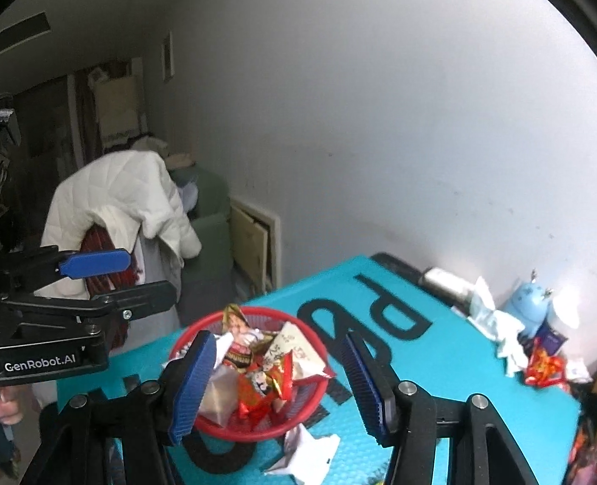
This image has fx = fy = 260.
Using depth, how far is pixel x=444, y=364 from pixel x=472, y=174 (cm)? Leave out the unit. Answer: 33.4
What's the depth to pixel x=193, y=328 (cm)? Leave out the unit. Answer: 29.0
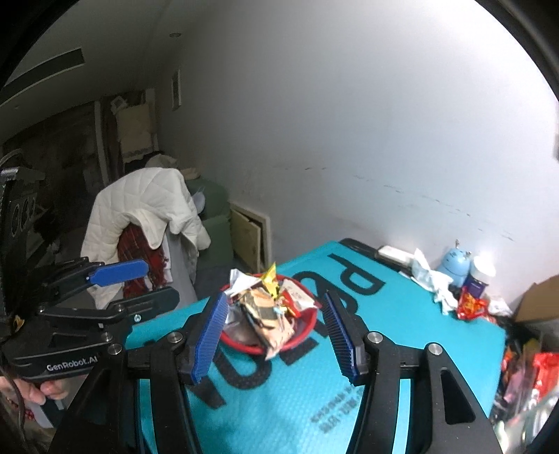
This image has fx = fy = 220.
Using depth, how far is pixel x=146, y=212 from pixel x=256, y=344 (cm)? Leave out the unit. Answer: 63.1
What's the depth to pixel x=314, y=267 (cm)? Leave out the unit. Answer: 52.6
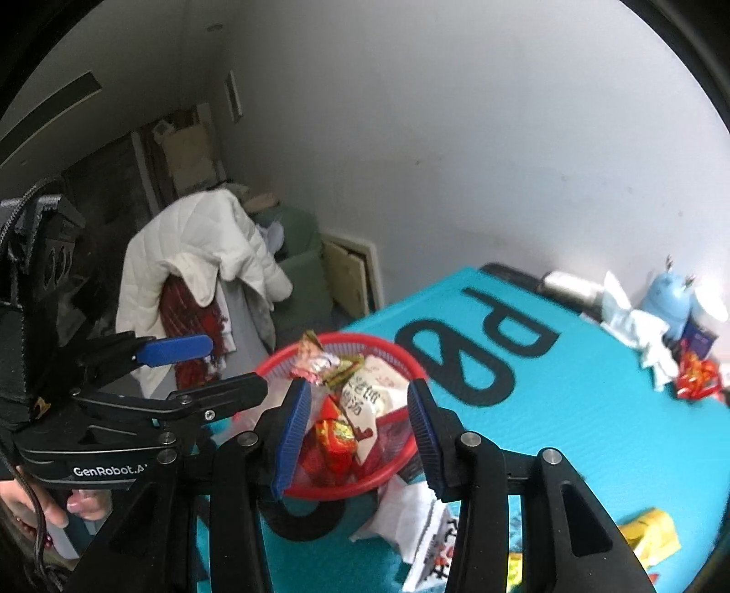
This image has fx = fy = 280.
Using depth, how far is pixel x=274, y=292 from pixel x=503, y=263 (cm)? Leave out the unit. Answer: 64.2
What's the depth to pixel x=503, y=263 (cm)? Leave out the unit. Answer: 51.1
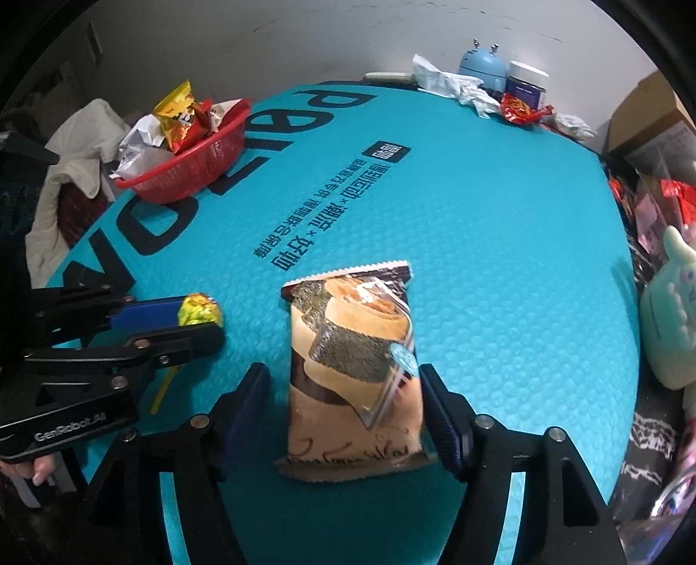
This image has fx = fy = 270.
Using depth, how far is pixel x=391, y=410 from pixel x=167, y=388 (cm)? Leave out the unit. Answer: 13.1
What's the depth to pixel x=127, y=261 (cm)? Leave out the unit. Answer: 19.9
